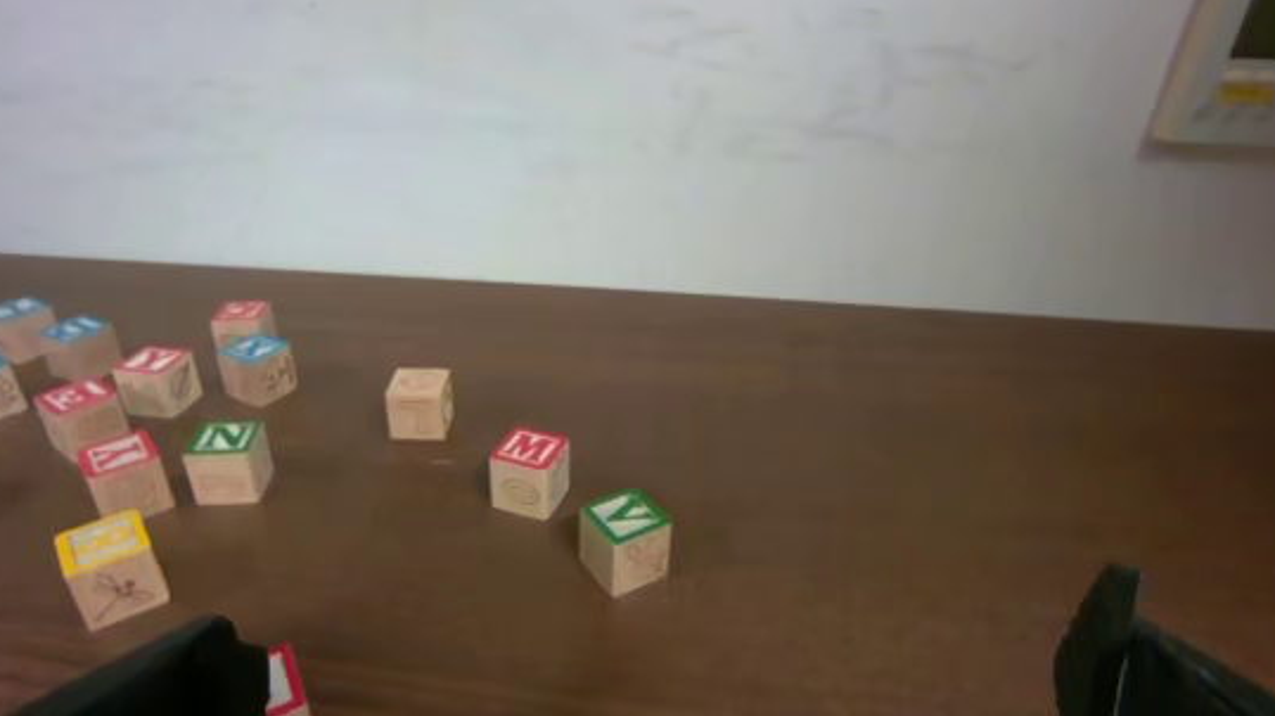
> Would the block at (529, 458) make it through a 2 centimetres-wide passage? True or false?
False
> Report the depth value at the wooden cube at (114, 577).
30.6 centimetres.
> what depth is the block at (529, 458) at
Maybe 37.3 centimetres.
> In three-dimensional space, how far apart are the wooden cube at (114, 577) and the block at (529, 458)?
About 17.7 centimetres apart.
